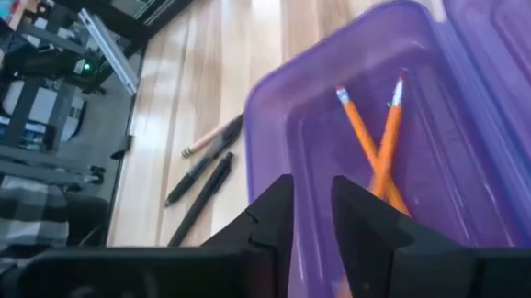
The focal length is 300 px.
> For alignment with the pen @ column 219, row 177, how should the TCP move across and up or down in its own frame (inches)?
Move the gripper 2.8 in to the left and 3.2 in down.
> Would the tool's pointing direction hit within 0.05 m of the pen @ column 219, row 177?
No.
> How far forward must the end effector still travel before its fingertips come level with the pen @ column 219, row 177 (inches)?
Looks like 6.1 in.
